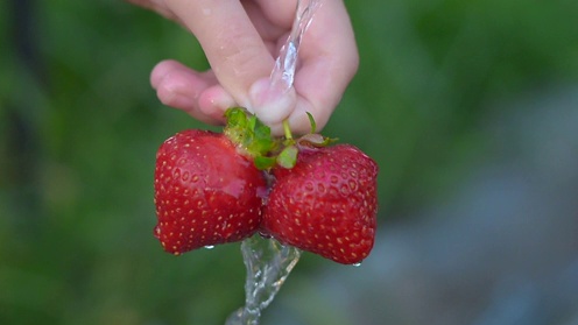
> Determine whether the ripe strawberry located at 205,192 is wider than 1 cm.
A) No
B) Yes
B
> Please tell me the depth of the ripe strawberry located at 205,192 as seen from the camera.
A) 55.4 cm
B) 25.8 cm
A
